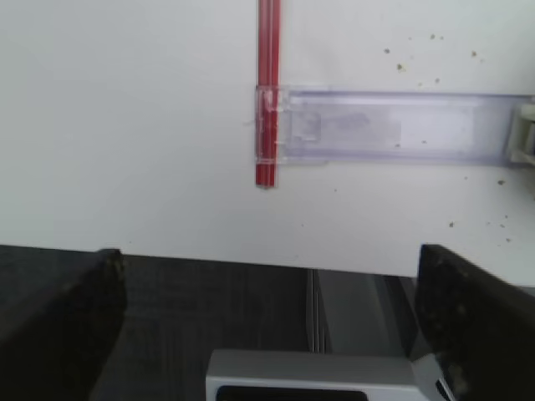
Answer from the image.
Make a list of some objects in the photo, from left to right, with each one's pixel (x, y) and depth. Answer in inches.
1. red stick: [263, 23], 7.7 in
2. clear plastic strip: [313, 126], 8.2 in
3. white plastic device: [379, 378], 8.9 in

